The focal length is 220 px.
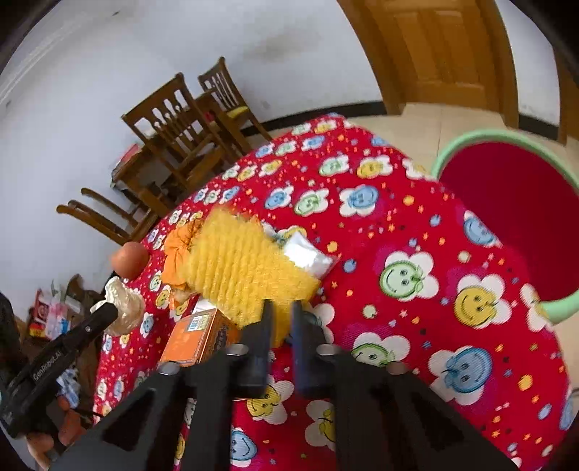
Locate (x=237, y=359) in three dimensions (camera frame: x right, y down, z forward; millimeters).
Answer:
(-17, 40, 72)

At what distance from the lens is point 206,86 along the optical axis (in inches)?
60.75

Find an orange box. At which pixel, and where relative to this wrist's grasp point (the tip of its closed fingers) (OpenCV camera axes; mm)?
(197, 337), offset (-51, 15, -15)

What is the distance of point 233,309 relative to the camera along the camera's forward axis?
5.17 inches

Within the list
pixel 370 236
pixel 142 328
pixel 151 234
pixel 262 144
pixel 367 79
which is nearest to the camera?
pixel 370 236

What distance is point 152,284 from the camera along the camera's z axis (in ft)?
0.98

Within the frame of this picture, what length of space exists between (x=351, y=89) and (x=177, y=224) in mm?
1577

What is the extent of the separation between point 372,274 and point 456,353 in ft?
0.26

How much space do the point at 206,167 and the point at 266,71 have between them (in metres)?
1.10

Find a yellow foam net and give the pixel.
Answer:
[242,268]

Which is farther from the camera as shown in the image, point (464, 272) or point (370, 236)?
point (370, 236)

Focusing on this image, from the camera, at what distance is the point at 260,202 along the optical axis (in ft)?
0.88

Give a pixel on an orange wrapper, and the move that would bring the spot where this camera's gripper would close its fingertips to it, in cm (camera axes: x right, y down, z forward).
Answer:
[177, 243], offset (-8.9, -4.0, 4.1)

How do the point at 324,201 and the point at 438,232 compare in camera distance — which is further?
the point at 324,201

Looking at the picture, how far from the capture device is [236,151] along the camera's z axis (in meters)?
1.47

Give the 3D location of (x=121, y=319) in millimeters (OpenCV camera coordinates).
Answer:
(-153, 67, 162)

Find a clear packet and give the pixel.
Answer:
[308, 255]

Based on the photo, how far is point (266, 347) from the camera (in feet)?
0.27

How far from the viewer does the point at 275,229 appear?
0.725 ft

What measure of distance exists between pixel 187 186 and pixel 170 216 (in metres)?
0.81

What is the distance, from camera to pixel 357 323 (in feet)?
0.42
